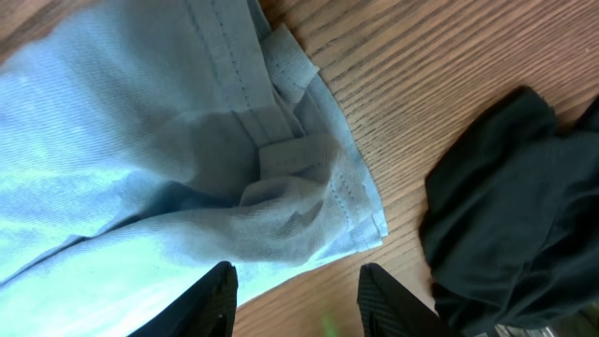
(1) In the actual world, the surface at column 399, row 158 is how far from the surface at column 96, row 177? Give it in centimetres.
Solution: 14 cm
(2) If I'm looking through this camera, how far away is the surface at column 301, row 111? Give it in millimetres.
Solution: 126 mm
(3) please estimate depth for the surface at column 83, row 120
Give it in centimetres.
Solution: 9 cm
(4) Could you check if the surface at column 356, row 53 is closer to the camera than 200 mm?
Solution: yes
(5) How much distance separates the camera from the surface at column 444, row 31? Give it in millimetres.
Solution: 122 mm
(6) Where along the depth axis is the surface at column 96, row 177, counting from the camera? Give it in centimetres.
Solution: 11 cm
